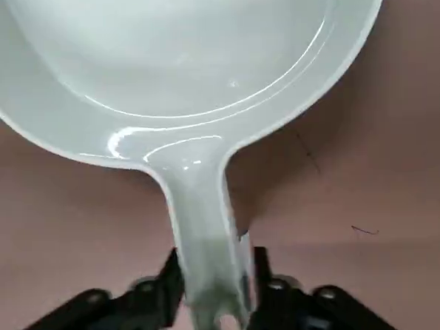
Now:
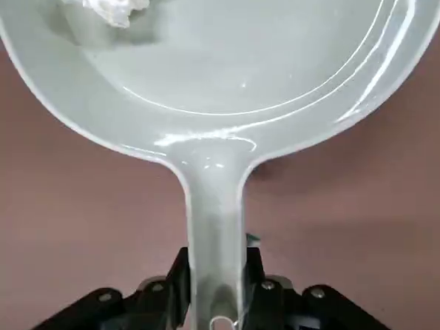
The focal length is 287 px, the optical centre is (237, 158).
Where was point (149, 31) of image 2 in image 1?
out of view
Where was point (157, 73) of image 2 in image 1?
out of view
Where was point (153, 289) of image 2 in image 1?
on the gripper
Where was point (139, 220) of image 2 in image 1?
out of view
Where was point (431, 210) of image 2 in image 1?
out of view
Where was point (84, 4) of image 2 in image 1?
out of view
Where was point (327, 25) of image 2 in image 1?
out of view
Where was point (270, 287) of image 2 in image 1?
on the gripper
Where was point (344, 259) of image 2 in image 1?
out of view
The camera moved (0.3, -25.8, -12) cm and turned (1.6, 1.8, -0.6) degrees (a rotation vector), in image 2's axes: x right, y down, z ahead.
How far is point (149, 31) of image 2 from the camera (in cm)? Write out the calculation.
In image 1: out of view, so can't triangulate
Estimated depth ≈ 17.6 cm
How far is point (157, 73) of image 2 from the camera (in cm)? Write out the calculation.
In image 1: out of view, so can't triangulate
Estimated depth ≈ 18.0 cm
